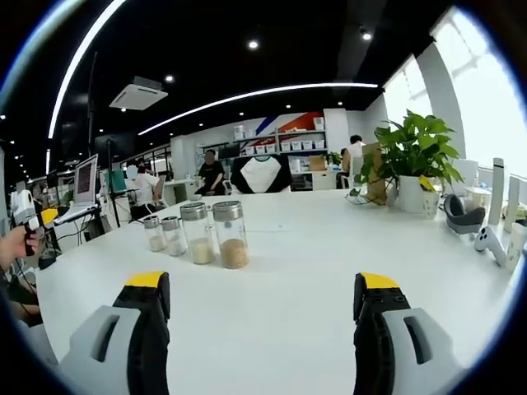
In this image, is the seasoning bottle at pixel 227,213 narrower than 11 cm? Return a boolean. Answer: true
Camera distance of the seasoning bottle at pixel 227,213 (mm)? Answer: 287 mm
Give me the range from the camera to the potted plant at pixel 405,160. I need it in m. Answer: 0.431 m
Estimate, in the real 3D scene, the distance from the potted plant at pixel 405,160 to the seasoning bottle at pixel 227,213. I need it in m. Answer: 0.587 m
